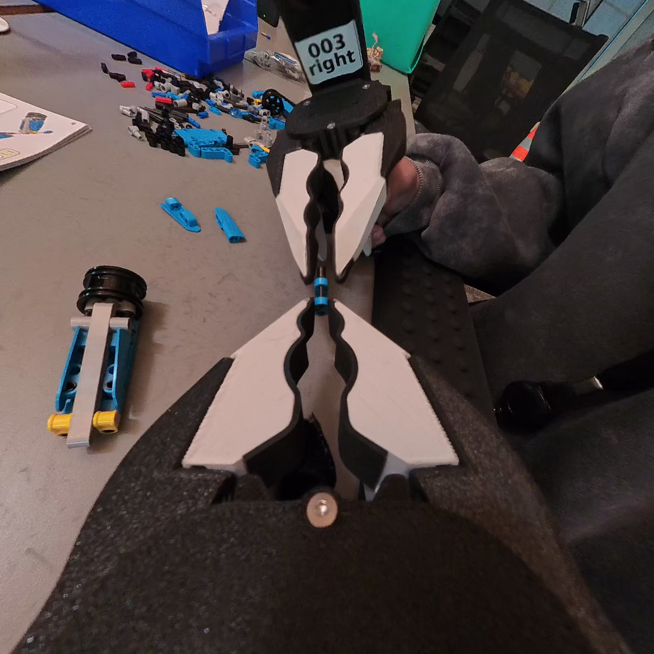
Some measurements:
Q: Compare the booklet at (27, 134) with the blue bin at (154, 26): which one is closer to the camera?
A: It's the booklet.
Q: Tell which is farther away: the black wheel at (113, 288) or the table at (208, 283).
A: My answer is the table.
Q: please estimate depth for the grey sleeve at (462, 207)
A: Depth: 26.9 centimetres.
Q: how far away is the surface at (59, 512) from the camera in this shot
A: I'd estimate 11.9 centimetres.
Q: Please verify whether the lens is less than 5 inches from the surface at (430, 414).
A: Yes
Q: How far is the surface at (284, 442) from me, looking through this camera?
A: That's 6.8 centimetres.
